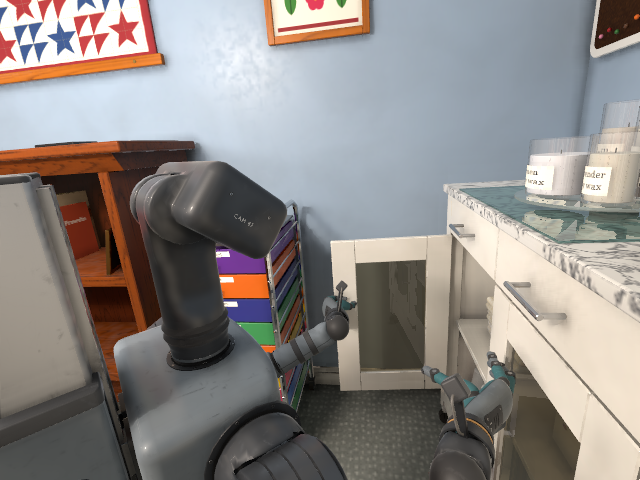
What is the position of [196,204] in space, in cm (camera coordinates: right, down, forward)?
(-10.9, -3.1, 28.7)

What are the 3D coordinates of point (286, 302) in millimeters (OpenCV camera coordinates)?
(-117, 218, 1136)

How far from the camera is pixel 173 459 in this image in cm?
28.6

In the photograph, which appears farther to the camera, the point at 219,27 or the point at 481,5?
the point at 219,27

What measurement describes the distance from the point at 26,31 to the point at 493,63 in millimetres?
1681

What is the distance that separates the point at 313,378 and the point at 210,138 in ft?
3.60

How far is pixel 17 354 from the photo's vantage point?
10.05 inches

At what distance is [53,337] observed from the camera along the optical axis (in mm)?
267

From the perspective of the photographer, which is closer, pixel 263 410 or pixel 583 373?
pixel 263 410

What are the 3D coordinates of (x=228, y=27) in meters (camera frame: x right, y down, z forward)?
(-0.318, -0.738, 1.132)

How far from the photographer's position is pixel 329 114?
45.89 inches

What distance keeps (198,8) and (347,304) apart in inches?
44.27

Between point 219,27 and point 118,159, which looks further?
point 219,27

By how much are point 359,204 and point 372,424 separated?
85.0 centimetres

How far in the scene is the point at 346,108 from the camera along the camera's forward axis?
3.778 feet

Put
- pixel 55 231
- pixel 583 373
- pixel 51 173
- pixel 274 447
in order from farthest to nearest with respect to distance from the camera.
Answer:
1. pixel 51 173
2. pixel 583 373
3. pixel 274 447
4. pixel 55 231

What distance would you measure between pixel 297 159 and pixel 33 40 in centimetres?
109.3

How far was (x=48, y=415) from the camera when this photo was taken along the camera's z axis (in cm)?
26.3

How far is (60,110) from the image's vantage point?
1.31 meters

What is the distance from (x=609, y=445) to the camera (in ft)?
1.12

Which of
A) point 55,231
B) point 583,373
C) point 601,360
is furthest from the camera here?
point 583,373

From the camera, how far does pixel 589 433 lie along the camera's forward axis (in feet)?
1.23

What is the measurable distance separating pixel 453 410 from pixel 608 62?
1.12 metres
